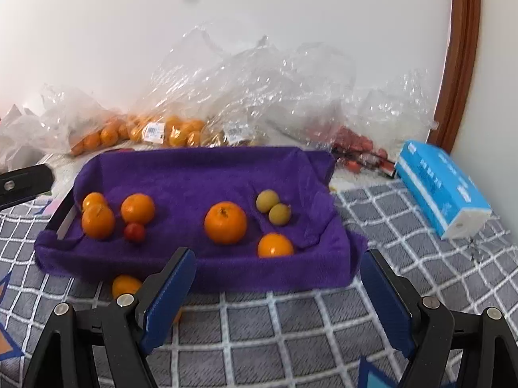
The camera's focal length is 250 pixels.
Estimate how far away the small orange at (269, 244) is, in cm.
22.8
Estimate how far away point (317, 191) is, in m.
0.279
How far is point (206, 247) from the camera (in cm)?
23.8
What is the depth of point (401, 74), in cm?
46.8
